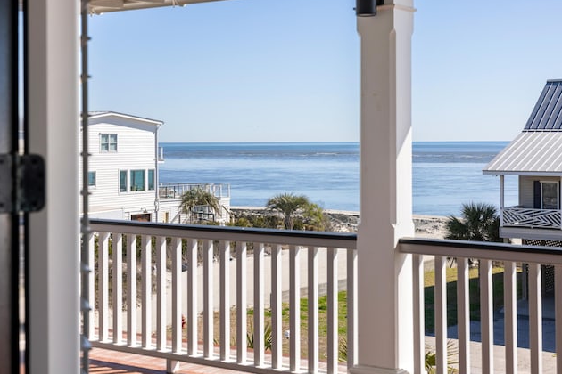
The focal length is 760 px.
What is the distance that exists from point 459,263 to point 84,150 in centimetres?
203

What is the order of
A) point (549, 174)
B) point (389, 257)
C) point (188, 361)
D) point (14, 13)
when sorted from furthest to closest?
point (549, 174) → point (188, 361) → point (389, 257) → point (14, 13)

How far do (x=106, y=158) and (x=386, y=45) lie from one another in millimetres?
22534

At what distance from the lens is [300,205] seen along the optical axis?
25858mm

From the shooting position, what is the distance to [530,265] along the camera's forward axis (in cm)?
298

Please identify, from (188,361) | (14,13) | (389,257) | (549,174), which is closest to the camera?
(14,13)

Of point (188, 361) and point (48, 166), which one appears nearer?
point (48, 166)

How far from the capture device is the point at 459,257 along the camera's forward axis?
3.13 meters

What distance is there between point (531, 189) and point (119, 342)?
15.6 metres

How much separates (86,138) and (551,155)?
1717 cm

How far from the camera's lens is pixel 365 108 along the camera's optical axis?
326 cm

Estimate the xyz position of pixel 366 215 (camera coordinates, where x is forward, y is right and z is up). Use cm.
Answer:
(329, 37, -12)

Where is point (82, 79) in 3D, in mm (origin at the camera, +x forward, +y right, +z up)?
(1533, -398, 216)

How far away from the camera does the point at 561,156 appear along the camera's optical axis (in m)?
16.5

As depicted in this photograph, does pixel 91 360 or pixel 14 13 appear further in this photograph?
pixel 91 360

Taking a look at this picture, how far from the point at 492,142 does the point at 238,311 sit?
2949 centimetres

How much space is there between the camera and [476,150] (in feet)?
102

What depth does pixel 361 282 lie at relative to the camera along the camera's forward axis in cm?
330

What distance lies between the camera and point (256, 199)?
98.6 ft

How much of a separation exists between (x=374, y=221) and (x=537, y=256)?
691 millimetres

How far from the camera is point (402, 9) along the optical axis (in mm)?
3236

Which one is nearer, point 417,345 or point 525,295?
point 417,345

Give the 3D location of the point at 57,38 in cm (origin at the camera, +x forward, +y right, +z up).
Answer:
(148, -43, 29)
